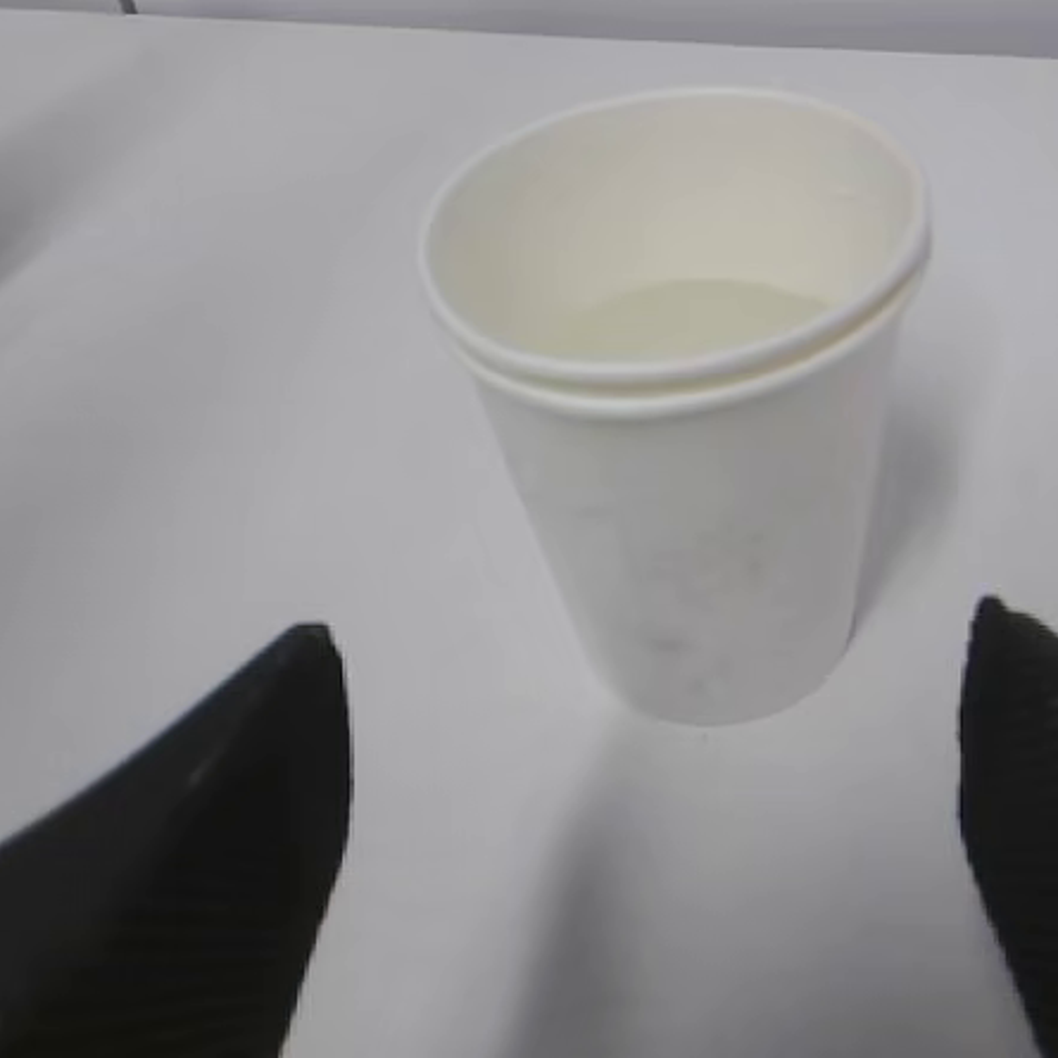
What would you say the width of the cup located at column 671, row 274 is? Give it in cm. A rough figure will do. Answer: 6
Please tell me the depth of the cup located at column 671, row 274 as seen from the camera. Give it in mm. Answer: 200
